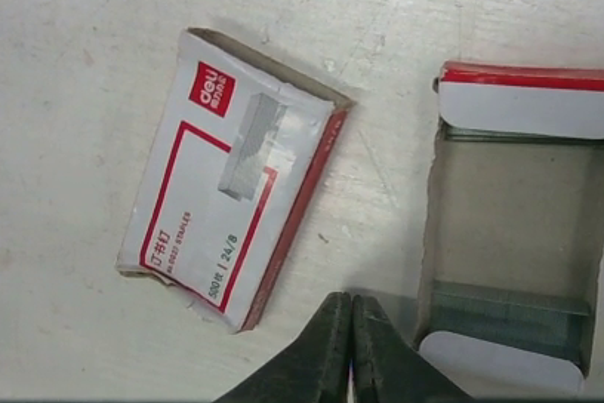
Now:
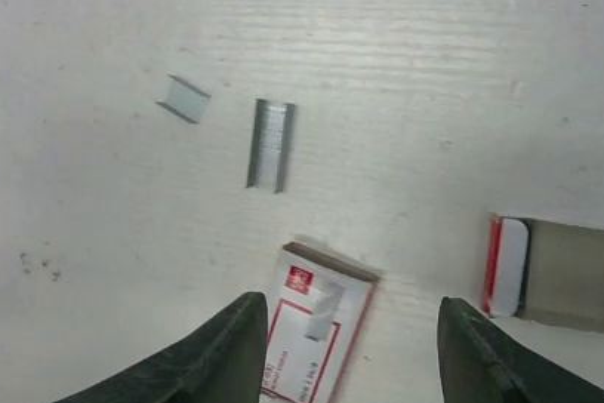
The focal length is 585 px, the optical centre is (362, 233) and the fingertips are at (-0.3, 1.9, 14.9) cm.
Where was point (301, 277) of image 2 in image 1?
[215, 85]
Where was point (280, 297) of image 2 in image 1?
[181, 118]
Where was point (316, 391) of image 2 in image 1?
[234, 282]
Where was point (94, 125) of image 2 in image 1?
out of view
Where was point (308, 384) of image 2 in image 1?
[223, 269]
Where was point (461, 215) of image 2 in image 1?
[501, 3]
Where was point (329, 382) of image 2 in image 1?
[256, 270]
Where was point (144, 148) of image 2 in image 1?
out of view
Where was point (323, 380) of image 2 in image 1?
[246, 264]
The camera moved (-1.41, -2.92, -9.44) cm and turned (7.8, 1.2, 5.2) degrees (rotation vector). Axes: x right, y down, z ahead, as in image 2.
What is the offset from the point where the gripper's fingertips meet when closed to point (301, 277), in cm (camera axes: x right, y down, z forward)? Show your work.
Same point in image 1: (215, 85)
Lens distortion: small
Without the rotation = (215, 85) rotated by (-7.8, -1.2, -5.2) degrees = (196, 181)
Shift in x = 196 - 301 = -105 px
Pixels from centre = 196 - 362 = -166 px
Depth = (focal length * move right - pixels from centre * move ahead) / shift = (585 * (-1.41) - (-166) * (-9.44)) / (-105) = (-824.85 - 1567.04) / (-105) = -2391.89 / (-105) = 22.8 cm
Right of the camera = (x - centre x) * depth / focal length = (301 - 362) * 22.8 / 585 = -2.4 cm
Down from the camera = (y - centre y) * depth / focal length = (277 - 233) * 22.8 / 585 = 1.7 cm
Offset = (right, down, depth) - fingertips = (-2.4, 1.7, 22.8) - (-0.3, 1.9, 14.9) = (-2.1, -0.2, 7.9) cm
Is that point where the fingertips would close? no
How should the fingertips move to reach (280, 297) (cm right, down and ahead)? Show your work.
Same point in image 1: (181, 118)
Lens distortion: small
Without the rotation = (181, 118) rotated by (-7.8, -1.2, -5.2) degrees = (164, 216)
Shift in x = 164 - 280 = -116 px
Pixels from centre = 164 - 362 = -198 px
Depth = (focal length * move right - pixels from centre * move ahead) / shift = (585 * (-1.41) - (-198) * (-9.44)) / (-116) = (-824.85 - 1869.12) / (-116) = -2693.97 / (-116) = 23.2 cm
Right of the camera = (x - centre x) * depth / focal length = (280 - 362) * 23.2 / 585 = -3.3 cm
Down from the camera = (y - centre y) * depth / focal length = (297 - 233) * 23.2 / 585 = 2.5 cm
Offset = (right, down, depth) - fingertips = (-3.3, 2.5, 23.2) - (-0.3, 1.9, 14.9) = (-3.0, 0.6, 8.3) cm
Is that point where the fingertips would close? no
